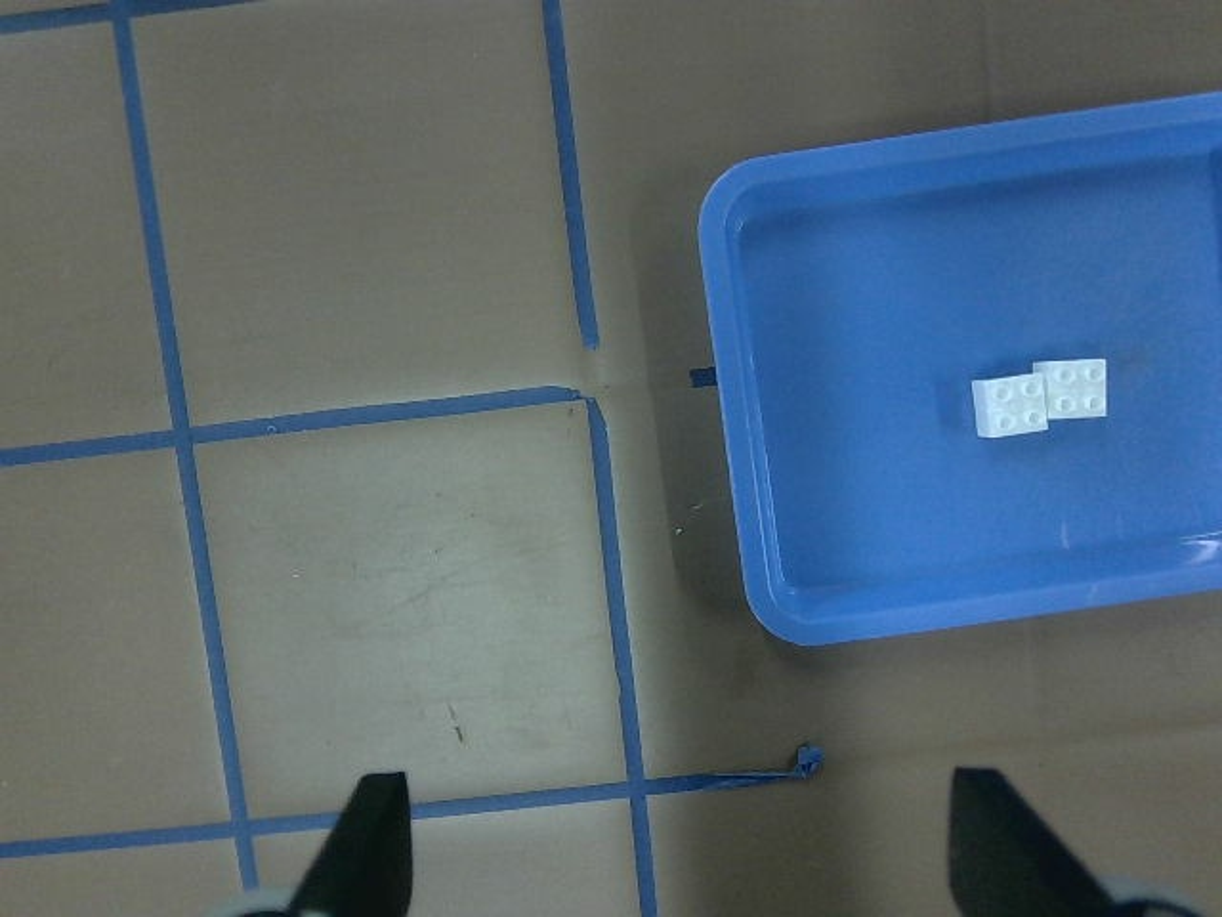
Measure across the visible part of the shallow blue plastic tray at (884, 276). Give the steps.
Actual size ≈ 26.3 cm
Edges: (955, 131), (1020, 615)
Size in the image = sqrt((1020 - 955)^2 + (615 - 131)^2) = 488 px
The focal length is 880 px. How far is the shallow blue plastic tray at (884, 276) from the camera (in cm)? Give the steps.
Distance = focal length * actual size / size in the image = 880 * 26.3 / 488 = 47.4 cm
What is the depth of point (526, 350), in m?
0.51
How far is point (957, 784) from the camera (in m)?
0.14
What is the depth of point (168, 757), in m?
0.53
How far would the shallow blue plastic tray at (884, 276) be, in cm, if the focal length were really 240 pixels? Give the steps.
Distance = focal length * actual size / size in the image = 240 * 26.3 / 488 = 12.9 cm
